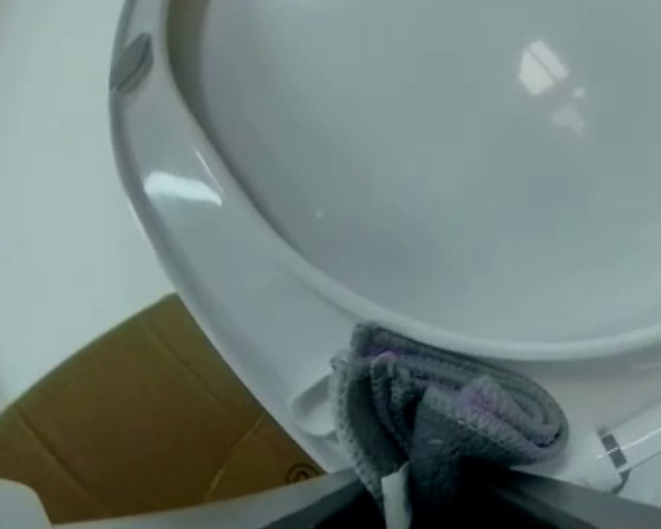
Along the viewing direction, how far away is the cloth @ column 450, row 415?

Approximately 7.3cm.

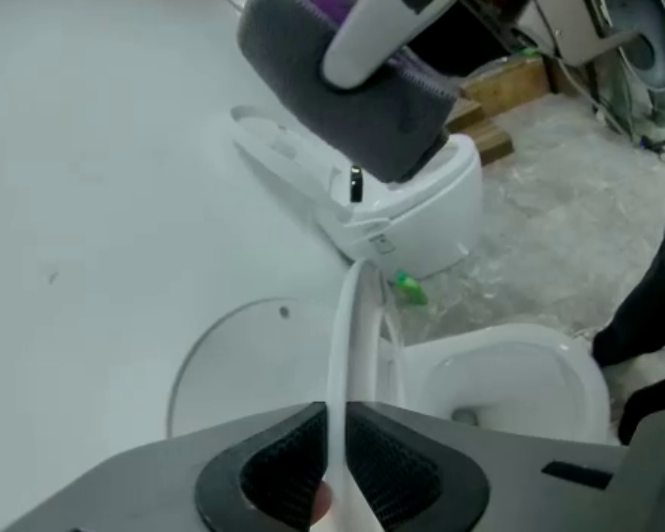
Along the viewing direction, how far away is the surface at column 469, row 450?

Approximately 5.3cm.

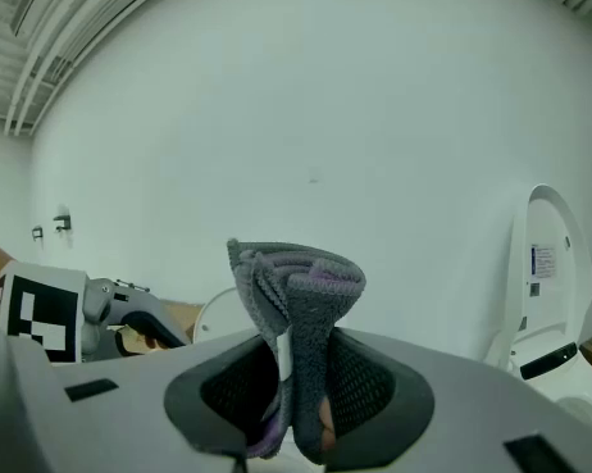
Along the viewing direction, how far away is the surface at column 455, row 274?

Approximately 47.0cm.

